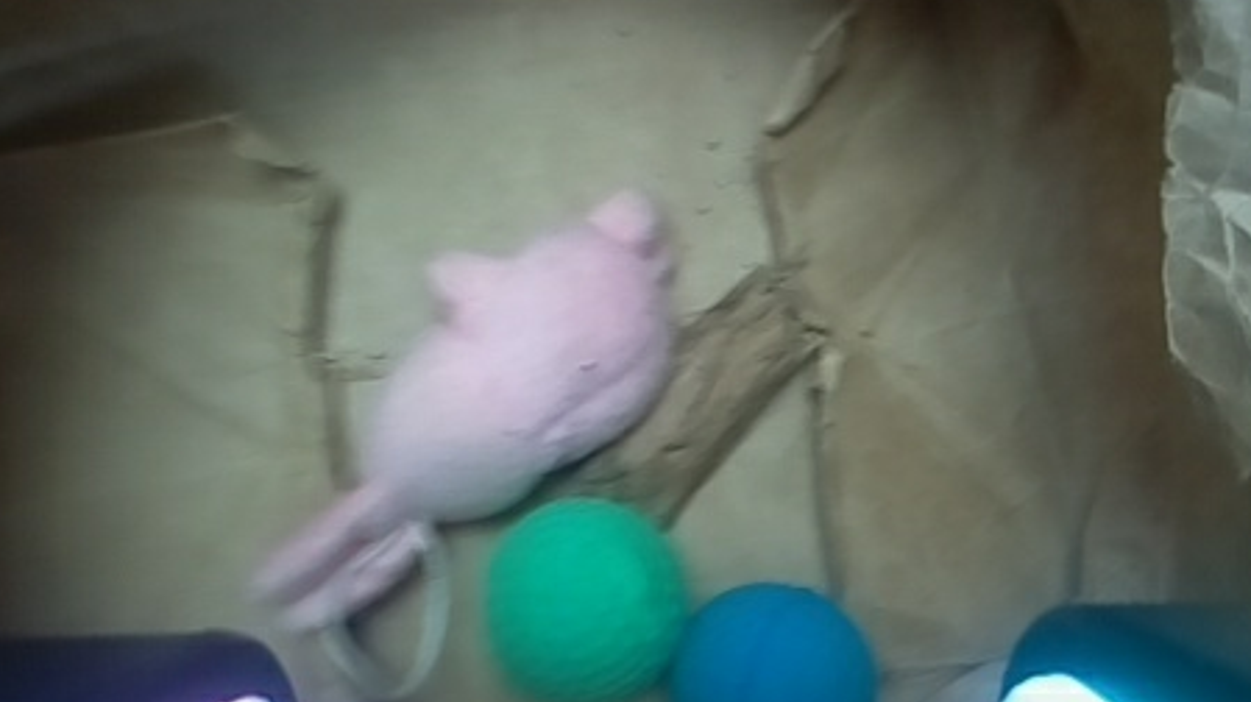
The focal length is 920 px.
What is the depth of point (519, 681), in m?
0.171
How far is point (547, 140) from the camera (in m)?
0.200
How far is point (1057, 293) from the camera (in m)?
0.200
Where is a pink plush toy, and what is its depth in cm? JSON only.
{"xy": [519, 388], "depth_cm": 16.3}
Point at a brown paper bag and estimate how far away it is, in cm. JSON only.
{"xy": [1224, 224], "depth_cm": 11.3}
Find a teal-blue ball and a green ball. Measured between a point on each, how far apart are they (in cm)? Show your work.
Teal-blue ball: pixel (773, 686), depth ≈ 16.4 cm
Green ball: pixel (580, 603), depth ≈ 16.5 cm
Offset across the image ≈ 3.8 cm
Depth offset = 16.5 − 16.4 = 0.1 cm
Total distance = √(offset across the image² + depth offset²) = √(3.8² + 0.1²) = 3.8 cm
